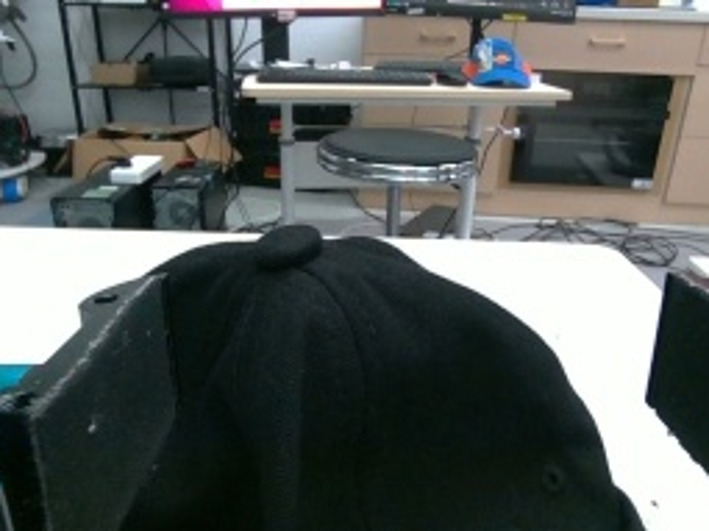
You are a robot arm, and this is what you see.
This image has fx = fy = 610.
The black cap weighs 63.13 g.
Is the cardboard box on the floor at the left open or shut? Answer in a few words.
It looks open
What's the camera depth reading for the point at (398, 34)?
Around 2.54 meters.
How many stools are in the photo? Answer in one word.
One
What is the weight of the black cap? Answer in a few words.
63.13 g
The point at (563, 190) or the cap near (373, 421): which one is nearer the camera?
The cap near (373, 421).
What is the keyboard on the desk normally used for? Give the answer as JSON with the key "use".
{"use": "typing on a computer"}
